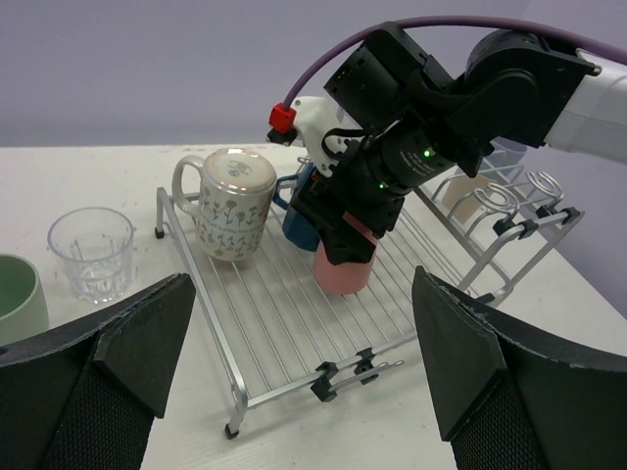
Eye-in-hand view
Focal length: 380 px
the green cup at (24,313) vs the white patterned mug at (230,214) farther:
The white patterned mug.
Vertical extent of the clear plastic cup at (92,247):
85 mm.
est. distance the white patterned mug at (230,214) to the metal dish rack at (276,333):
166 mm.
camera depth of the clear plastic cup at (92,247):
468 mm.
